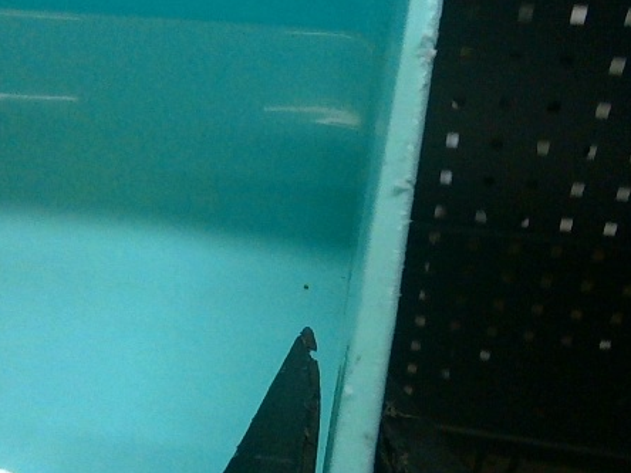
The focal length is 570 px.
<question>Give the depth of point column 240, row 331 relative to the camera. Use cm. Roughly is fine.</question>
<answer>16 cm</answer>
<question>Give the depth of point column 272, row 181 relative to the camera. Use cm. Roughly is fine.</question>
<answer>17 cm</answer>
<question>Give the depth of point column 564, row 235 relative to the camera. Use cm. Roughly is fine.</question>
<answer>57 cm</answer>
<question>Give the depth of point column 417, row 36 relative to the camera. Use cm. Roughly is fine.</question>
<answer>6 cm</answer>
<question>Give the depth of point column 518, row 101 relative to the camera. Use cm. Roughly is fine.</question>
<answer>50 cm</answer>
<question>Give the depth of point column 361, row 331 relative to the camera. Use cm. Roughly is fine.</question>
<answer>7 cm</answer>
